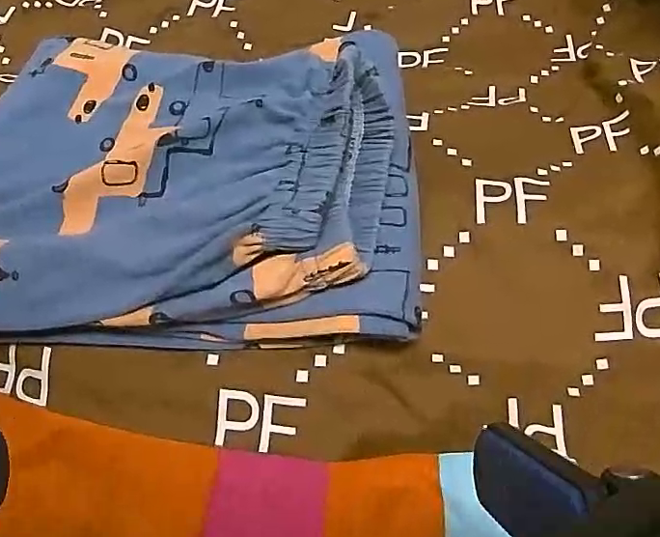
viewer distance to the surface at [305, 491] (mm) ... 247
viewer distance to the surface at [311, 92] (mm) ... 302
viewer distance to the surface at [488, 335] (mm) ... 278
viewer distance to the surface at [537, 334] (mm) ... 274
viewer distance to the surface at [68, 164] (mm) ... 319
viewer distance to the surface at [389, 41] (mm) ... 349
